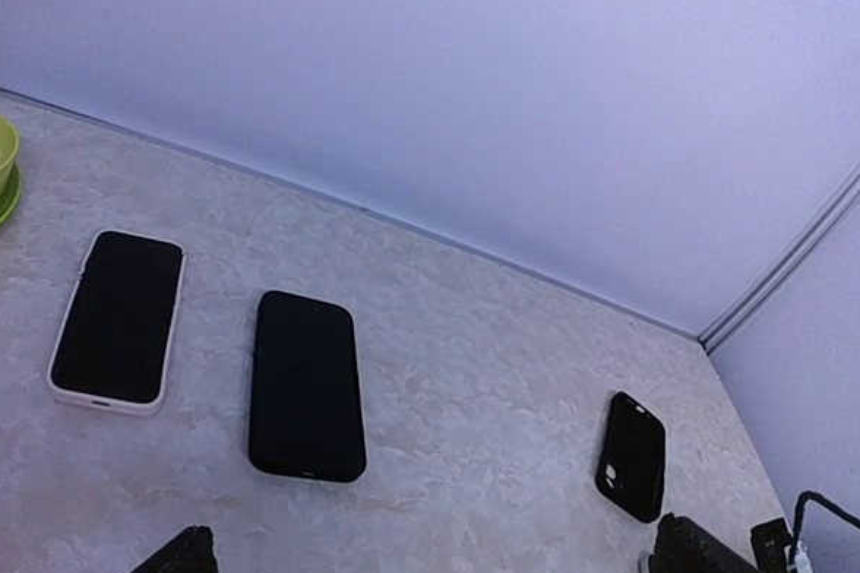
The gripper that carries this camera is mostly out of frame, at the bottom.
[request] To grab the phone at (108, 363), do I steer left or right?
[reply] Should be left.
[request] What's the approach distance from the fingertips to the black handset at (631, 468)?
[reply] Still 27.7 cm.
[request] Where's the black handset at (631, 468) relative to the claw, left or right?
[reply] Right for the black handset at (631, 468).
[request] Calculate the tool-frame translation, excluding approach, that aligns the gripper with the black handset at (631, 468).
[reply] Move 19.5 cm right and 26.0 cm down.
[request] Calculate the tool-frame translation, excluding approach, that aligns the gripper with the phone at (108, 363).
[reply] Go 19.6 cm left and 6.6 cm down.
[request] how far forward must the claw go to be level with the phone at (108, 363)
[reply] It's 16.6 cm.
